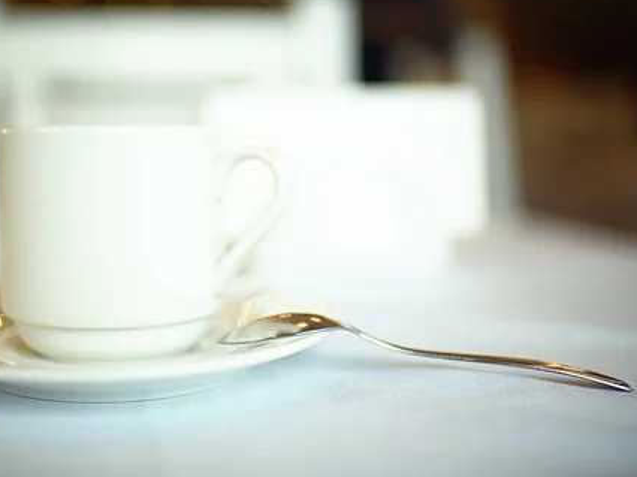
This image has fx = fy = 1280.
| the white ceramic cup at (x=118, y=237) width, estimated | 8.5 cm |
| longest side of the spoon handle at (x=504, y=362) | 9.8 cm |
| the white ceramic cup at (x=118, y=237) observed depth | 44.6 cm |
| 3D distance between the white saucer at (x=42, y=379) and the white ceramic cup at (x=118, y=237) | 6.4 cm |
